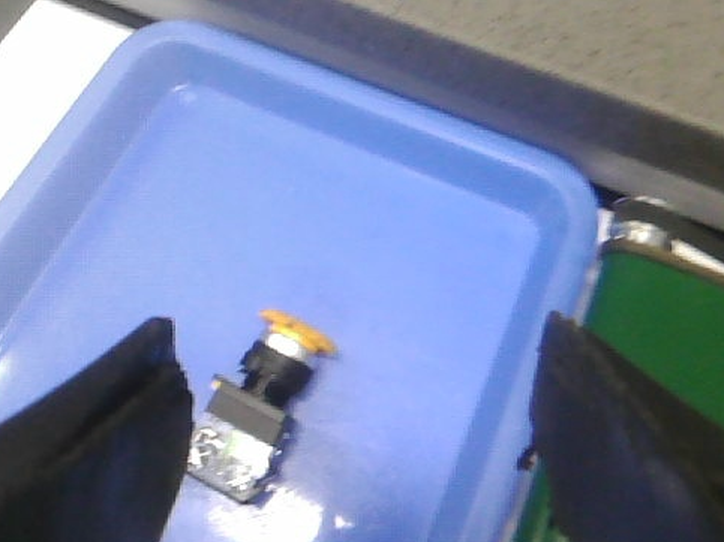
Prompt: Is the spot at (639, 324) nearer than 10 cm to the camera or not?
A) No
B) Yes
Response: A

Prompt: What is the distance between the camera and the spot at (21, 246)?
A) 123.6 cm
B) 80.9 cm
C) 34.6 cm
D) 52.9 cm
Response: C

Prompt: camera to the spot at (427, 449) distance pls
A) 18.2 cm
B) 60.6 cm
C) 10.0 cm
D) 33.2 cm
Response: D

Prompt: the camera and the spot at (8, 90) more than 90 cm apart?
A) No
B) Yes
Response: A

